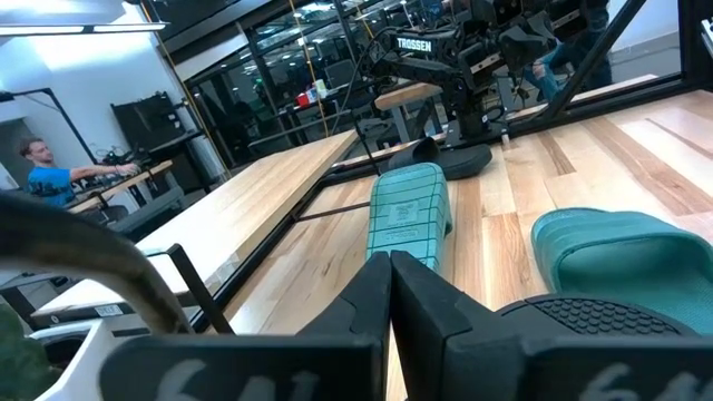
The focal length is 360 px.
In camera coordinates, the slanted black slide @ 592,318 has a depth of 0.20 m.
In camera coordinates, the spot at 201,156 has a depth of 4.07 m.
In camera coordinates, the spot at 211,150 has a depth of 4.17 m.
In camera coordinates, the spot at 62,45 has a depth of 3.48 m.
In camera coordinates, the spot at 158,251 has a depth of 0.24 m.
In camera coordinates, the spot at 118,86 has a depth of 3.76 m.
